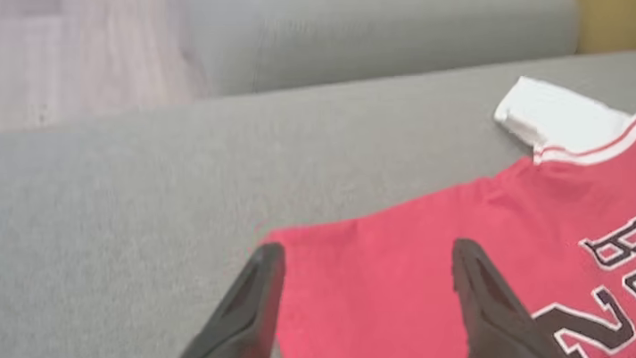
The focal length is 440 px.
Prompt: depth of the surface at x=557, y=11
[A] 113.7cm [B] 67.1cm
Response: B

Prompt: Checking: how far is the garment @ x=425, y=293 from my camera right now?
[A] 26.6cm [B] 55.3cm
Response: A

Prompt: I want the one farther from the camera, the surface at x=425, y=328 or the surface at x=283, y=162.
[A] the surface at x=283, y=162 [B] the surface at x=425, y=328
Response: A

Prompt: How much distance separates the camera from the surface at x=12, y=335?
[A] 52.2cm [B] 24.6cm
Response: B

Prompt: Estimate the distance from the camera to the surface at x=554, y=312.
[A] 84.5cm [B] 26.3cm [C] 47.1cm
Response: B

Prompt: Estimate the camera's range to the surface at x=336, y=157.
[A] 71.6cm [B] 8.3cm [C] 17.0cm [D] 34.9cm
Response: D

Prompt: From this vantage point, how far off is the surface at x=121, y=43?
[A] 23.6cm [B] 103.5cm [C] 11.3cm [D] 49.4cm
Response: B

